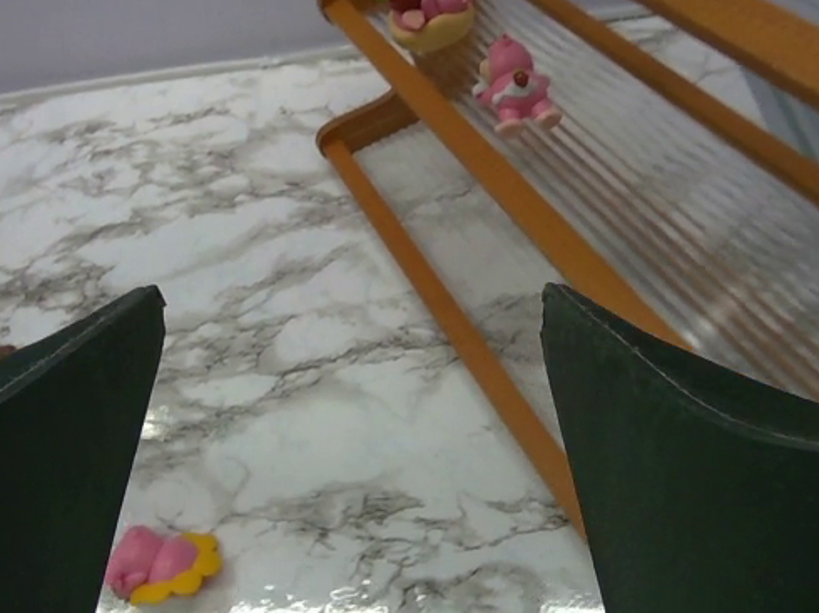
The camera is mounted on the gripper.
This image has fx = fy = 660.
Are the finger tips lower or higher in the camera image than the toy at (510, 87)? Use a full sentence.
In the camera image, the finger tips appear lower than the toy at (510, 87).
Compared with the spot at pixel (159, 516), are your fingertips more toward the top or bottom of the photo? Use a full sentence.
The fingertips are closer to the top edge than the spot at pixel (159, 516).
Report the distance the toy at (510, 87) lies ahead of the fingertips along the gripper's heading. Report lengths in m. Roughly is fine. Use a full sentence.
The axial distance from the jaws to the toy at (510, 87) is 0.22 m.
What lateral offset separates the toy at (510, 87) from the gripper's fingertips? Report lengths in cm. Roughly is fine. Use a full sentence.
The sideways correction needed to align the end effector with the toy at (510, 87) is 9 cm right.
